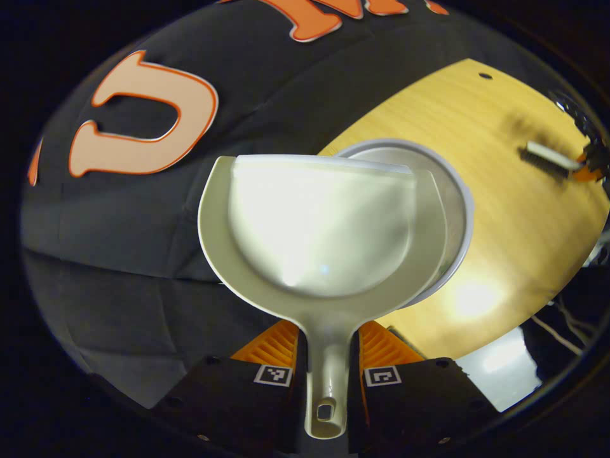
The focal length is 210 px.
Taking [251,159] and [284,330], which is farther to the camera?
[251,159]

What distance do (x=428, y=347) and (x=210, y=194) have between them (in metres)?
0.59

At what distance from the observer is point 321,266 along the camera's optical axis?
15.6 cm

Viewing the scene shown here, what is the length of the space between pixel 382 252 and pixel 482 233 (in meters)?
0.38

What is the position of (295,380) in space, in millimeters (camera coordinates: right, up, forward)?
(-6, -75, 65)

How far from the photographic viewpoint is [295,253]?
158 mm

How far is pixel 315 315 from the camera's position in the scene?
0.12 meters

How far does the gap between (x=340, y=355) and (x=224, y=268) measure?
0.10 metres

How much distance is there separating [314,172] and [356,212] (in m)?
0.05

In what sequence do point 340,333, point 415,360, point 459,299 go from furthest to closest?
1. point 459,299
2. point 340,333
3. point 415,360

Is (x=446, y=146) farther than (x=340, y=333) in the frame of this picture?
Yes

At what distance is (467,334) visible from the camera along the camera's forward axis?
1.015 feet

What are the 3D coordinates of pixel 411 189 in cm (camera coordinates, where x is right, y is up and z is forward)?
(9.3, 4.0, 15.8)

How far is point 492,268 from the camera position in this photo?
30.3cm

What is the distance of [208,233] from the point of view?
139mm

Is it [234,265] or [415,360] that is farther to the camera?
[234,265]

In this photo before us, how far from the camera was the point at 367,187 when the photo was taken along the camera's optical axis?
0.521 ft

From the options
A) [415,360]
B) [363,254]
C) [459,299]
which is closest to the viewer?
[415,360]

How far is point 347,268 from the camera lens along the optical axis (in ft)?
0.51

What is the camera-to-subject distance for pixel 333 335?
11.0 cm

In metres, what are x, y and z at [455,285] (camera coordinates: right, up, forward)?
(0.347, -0.149, 0.362)

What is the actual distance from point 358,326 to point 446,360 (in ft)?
0.21

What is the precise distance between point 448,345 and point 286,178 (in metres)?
0.56
